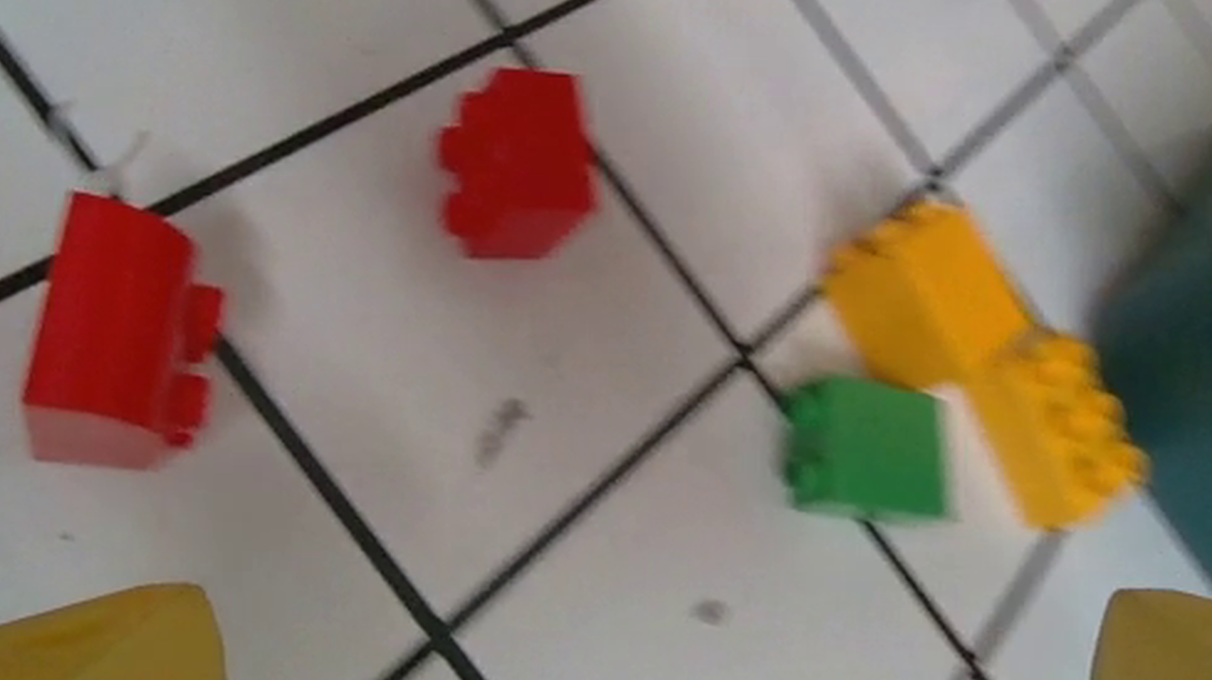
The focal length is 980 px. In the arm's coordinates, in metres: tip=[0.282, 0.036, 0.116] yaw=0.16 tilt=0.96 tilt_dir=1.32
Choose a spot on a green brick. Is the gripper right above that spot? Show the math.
Green brick: at (866, 446)
Going straight down, the gripper lands at: (363, 655)
Gap right in the picture ≈ 0.111 m
Gap up in the picture ≈ 0.049 m
Picture right, in the arm's axes = (cos(yaw), sin(yaw)) = (cos(0.16), sin(0.16)) = (0.987, 0.159)
Picture up, in the arm's axes = (-sin(yaw), cos(yaw)) = (-0.159, 0.987)
Move = gap right · picture right + gap up · picture up = 0.111 · (0.987, 0.159) + 0.049 · (-0.159, 0.987) = (0.102, 0.066) m
Goal = tip + move = (0.282, 0.036) + (0.102, 0.066) = (0.384, 0.102) m
Length of the move = √(0.102² + 0.066²) = 0.121 m
Lined up (within 0.02 m)? 0.121 ≥ 0.02, so no
